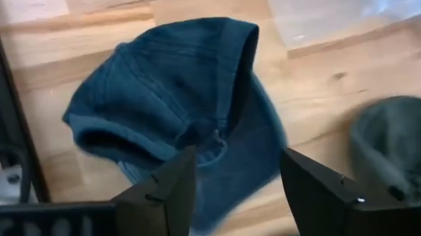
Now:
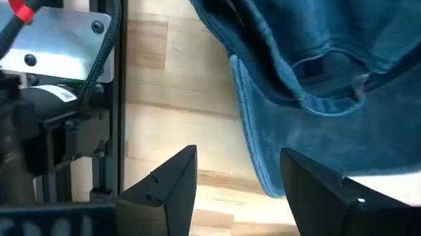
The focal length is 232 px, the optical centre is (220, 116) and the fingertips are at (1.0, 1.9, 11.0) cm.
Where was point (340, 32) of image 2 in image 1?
[192, 106]
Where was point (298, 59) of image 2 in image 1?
[174, 136]
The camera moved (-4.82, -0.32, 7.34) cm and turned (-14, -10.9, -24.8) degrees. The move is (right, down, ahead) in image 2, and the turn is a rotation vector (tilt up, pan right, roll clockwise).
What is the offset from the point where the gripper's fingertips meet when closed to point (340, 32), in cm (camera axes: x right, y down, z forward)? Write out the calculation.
Same point in image 1: (192, 106)
Lens distortion: small
Corrected for the turn = (192, 106) rotated by (14, 10.9, 24.8) degrees = (255, 47)
Disparity in x = 255 - 340 = -85 px
Pixels from centre = 255 - 220 = 35 px
Depth = (focal length · move right - pixels from centre · move ahead) / disparity = (232 · (-4.82) - 35 · 7.34) / (-85) = (-1118.24 - 256.9) / (-85) = -1375.14 / (-85) = 16.2 cm
Right of the camera = (x - centre x) · depth / focal length = (340 - 220) · 16.2 / 232 = 8.4 cm
Down from the camera = (y - centre y) · depth / focal length = (32 - 116) · 16.2 / 232 = -5.9 cm
Offset = (right, down, depth) - fingertips = (8.4, -5.9, 16.2) - (1.0, 1.9, 11.0) = (7.4, -7.8, 5.2) cm
Between the fingers? no
